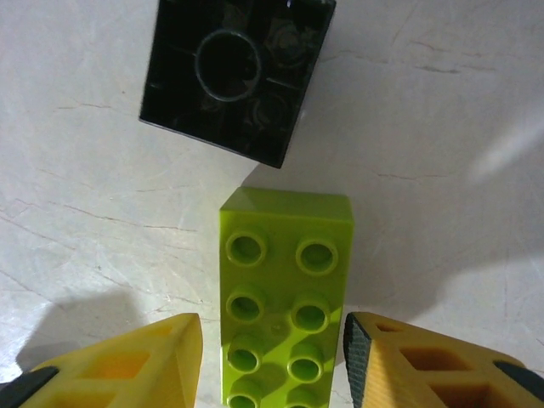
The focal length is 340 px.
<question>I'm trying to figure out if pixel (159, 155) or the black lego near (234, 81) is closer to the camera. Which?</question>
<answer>black lego near (234, 81)</answer>
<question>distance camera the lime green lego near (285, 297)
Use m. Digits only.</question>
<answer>0.082</answer>
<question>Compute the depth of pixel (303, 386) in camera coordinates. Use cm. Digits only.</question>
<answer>9.1</answer>
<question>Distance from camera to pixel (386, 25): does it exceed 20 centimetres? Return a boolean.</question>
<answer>False</answer>
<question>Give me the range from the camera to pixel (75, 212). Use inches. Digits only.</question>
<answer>4.2</answer>
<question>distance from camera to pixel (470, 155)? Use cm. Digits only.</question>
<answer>8.4</answer>
